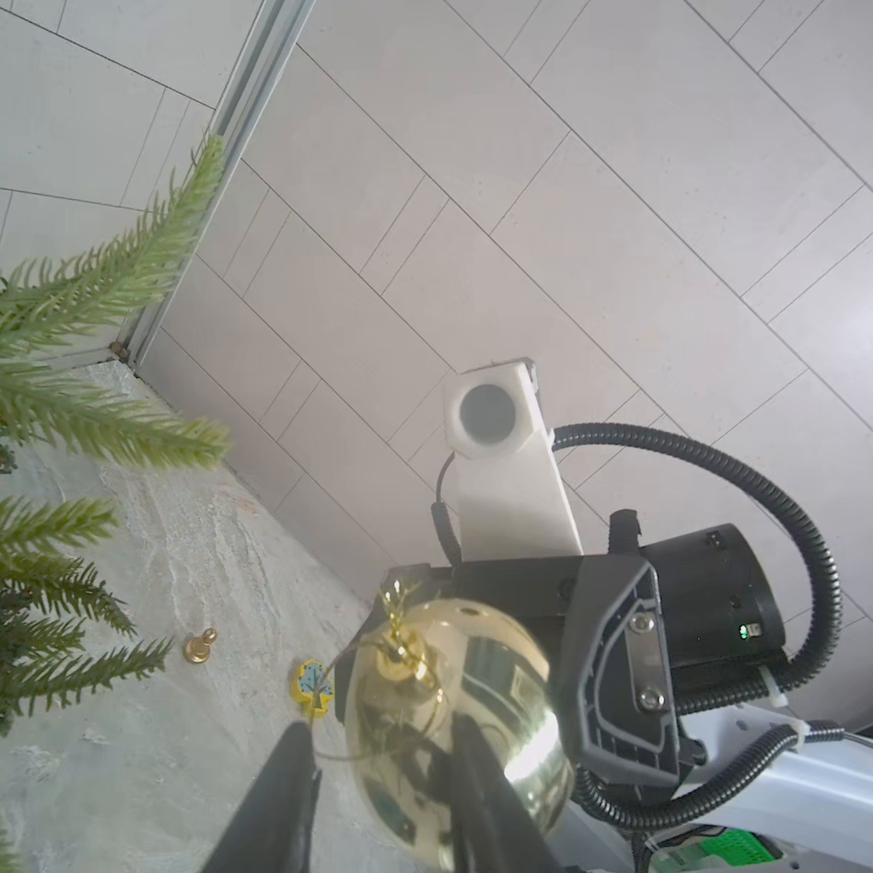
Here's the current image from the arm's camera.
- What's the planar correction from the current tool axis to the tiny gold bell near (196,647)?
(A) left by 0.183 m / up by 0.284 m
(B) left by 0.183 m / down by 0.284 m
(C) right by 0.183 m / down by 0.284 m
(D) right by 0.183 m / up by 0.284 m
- (B)
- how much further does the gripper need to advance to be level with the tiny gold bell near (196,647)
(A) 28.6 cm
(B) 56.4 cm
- (A)
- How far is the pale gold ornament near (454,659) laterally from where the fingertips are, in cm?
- right by 1.7 cm
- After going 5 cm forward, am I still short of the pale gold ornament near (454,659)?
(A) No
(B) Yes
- (A)
